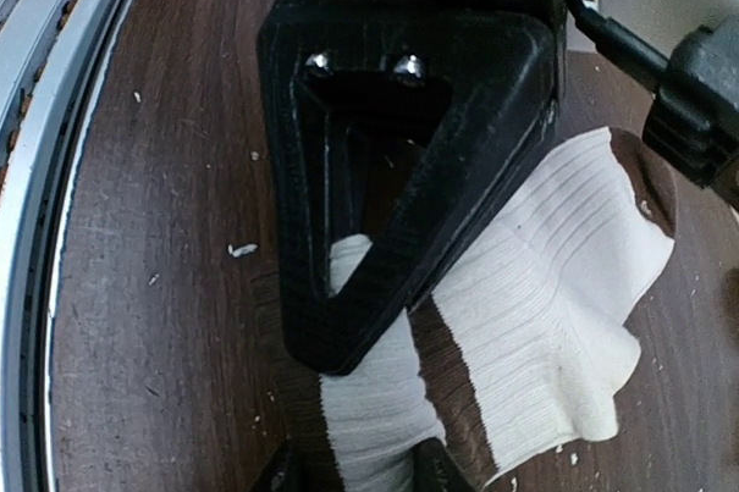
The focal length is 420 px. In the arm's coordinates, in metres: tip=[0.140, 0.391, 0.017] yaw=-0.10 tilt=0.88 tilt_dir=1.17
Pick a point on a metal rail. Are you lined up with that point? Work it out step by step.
Metal rail: pixel (18, 191)
Spot straight below the gripper: (360, 459)
Gap right in the image ≈ -0.103 m
Gap up in the image ≈ 0.065 m
Image right, in the arm's axes = (cos(yaw), sin(yaw)) = (cos(-0.10), sin(-0.10)) = (0.995, -0.100)
Image up, in the arm's axes = (-sin(yaw), cos(yaw)) = (0.100, 0.995)
Move = gap right × image right + gap up × image up = -0.103 × (0.995, -0.100) + 0.065 × (0.100, 0.995) = (-0.096, 0.075) m
Goal = tip + move = (0.140, 0.391) + (-0.096, 0.075) = (0.044, 0.466) m
Length of the move = √((-0.096)² + 0.075²) = 0.122 m
Lined up (within 0.02 m)? 0.122 ≥ 0.02, so no
